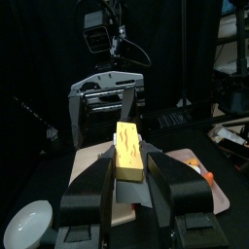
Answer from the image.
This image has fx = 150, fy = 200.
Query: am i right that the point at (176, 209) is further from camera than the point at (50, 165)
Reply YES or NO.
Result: NO
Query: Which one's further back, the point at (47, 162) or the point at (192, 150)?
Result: point at (47, 162)
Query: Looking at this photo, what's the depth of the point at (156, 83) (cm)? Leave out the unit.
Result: 84.2
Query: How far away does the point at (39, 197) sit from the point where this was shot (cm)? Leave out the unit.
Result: 53.0
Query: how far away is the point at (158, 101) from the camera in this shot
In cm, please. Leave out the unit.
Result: 87.3
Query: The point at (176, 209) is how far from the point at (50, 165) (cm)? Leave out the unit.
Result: 69.5
